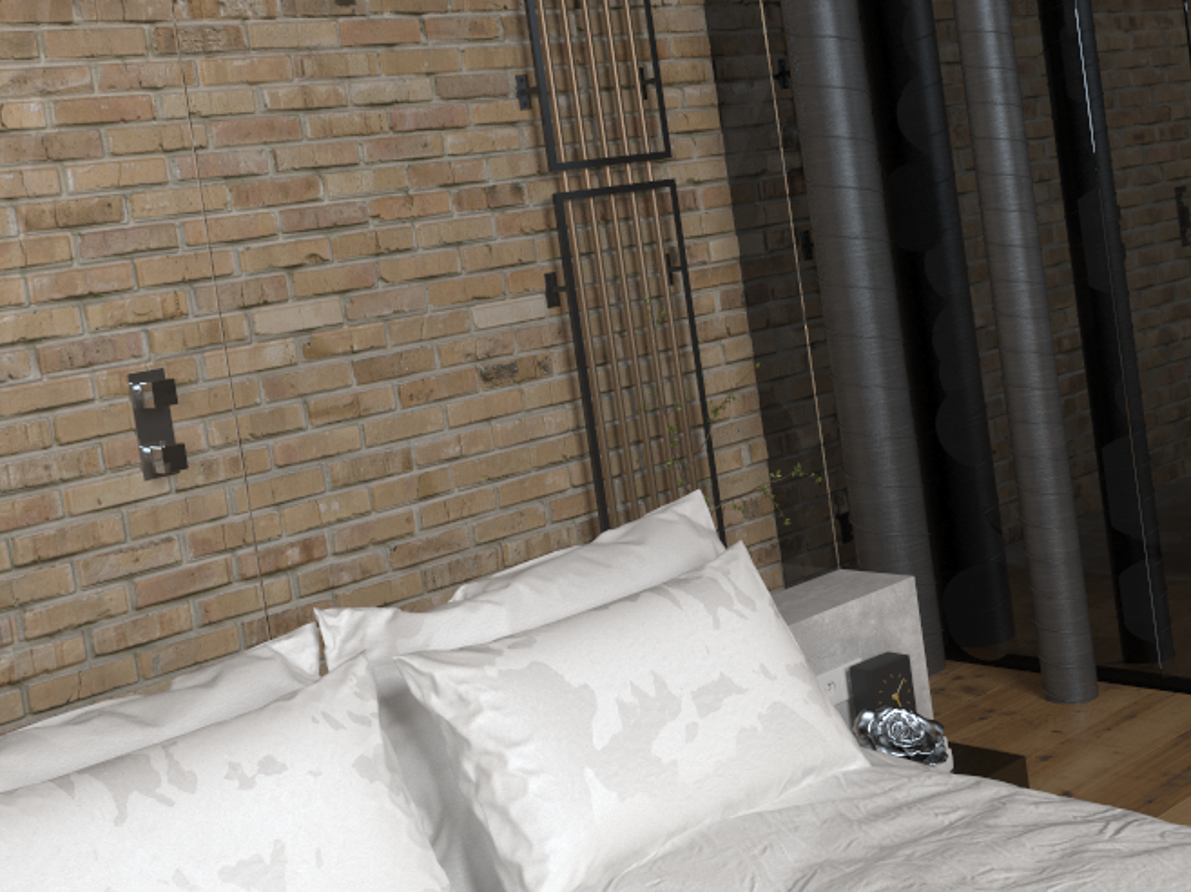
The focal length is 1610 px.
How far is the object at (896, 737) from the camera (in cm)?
299.9
